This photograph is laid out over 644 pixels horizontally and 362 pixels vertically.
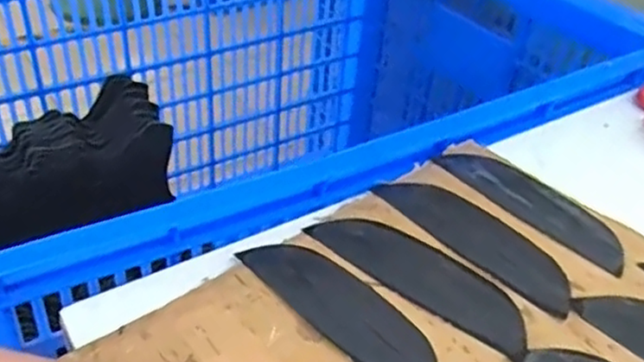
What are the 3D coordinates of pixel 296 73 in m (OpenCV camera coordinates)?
(-0.040, -0.162, 1.025)

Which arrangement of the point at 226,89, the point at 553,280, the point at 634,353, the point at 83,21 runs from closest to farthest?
the point at 634,353 → the point at 553,280 → the point at 83,21 → the point at 226,89

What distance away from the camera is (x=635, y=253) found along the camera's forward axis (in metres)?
0.47

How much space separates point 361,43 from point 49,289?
0.75 meters

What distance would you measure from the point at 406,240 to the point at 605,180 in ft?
0.60

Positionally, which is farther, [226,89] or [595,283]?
[226,89]

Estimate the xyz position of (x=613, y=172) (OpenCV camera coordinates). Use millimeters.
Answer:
(221, -7, 551)

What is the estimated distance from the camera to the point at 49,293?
1.347 ft

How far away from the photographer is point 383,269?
443 millimetres

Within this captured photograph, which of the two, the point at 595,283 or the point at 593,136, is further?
the point at 593,136

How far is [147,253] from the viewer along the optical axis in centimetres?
43.8

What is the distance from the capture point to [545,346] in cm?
39.6

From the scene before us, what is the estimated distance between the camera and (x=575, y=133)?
1.939ft

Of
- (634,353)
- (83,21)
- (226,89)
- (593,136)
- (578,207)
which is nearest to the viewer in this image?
(634,353)

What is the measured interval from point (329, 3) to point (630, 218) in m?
0.60

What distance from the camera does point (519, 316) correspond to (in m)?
0.41

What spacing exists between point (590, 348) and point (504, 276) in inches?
2.53

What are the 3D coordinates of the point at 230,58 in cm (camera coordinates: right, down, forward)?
(-12.8, -17.0, 93.7)

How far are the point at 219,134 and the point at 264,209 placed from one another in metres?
0.54

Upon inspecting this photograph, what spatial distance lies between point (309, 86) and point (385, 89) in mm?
117

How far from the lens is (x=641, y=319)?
0.42 metres

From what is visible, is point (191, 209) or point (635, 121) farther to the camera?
point (635, 121)

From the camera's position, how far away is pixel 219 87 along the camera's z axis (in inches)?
37.40
